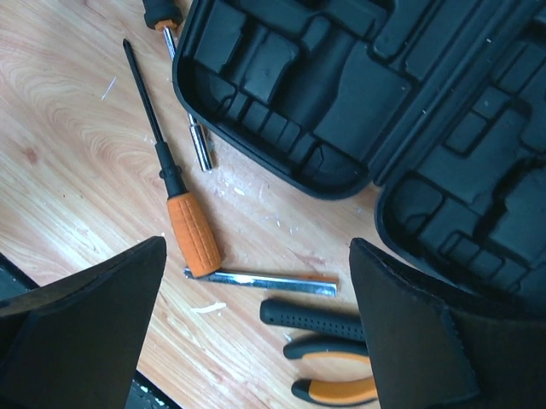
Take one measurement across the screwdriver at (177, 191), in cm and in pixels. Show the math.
True size ≈ 18.4 cm
Opposite edges: (123, 41), (207, 273)
Apparent size = √((207 − 123)² + (273 − 41)²) = 247 px
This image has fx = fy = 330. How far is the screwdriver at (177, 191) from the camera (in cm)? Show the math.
Distance from the camera = focal length × true size / apparent size = 330 × 18.4 / 247 = 24.6 cm
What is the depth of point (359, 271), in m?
0.133
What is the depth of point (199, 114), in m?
0.209
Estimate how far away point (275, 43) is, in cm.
19.6
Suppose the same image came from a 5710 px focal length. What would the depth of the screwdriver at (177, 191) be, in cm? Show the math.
Distance from the camera = focal length × true size / apparent size = 5710 × 18.4 / 247 = 425.4 cm
